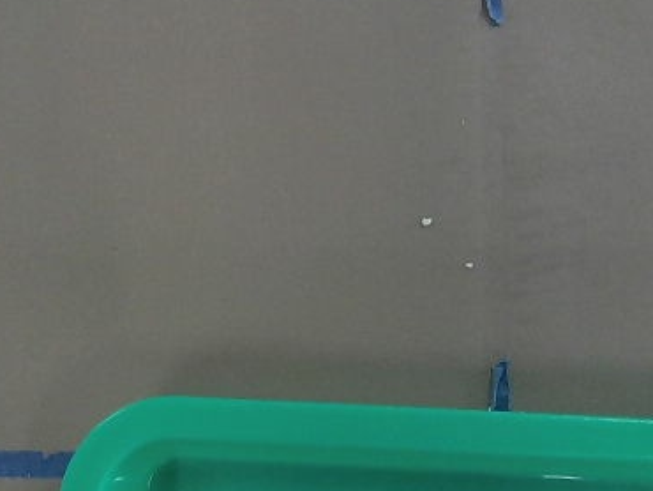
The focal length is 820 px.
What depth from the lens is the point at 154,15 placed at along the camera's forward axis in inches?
12.56

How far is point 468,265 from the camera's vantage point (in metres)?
0.313

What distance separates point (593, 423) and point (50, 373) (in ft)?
0.634

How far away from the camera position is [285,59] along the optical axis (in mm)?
320

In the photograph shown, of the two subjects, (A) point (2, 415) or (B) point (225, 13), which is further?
(B) point (225, 13)

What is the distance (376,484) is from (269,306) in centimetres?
7.6

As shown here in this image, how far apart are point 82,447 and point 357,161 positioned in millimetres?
144

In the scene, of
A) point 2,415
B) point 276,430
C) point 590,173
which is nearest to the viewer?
point 276,430

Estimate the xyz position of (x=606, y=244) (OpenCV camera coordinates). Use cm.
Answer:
(10.6, 0.0, 31.7)

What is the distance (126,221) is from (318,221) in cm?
7.3

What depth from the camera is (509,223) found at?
1.037 feet

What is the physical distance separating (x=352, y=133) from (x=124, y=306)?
0.109 metres

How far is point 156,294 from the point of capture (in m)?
0.307

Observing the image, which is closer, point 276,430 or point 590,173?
point 276,430

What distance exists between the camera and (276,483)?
298 mm

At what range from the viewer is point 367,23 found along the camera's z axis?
0.323 meters

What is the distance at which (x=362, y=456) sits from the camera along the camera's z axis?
296 mm

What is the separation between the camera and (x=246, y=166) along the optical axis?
0.314 metres

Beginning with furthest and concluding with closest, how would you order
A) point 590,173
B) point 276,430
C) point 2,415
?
point 590,173 > point 2,415 > point 276,430

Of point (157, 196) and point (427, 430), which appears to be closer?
point (427, 430)

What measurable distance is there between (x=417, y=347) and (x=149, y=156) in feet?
0.411

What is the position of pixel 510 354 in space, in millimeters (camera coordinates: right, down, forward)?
(69, 41, 310)

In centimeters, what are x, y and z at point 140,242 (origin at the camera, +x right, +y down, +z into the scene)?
(-7.1, -0.1, 30.8)
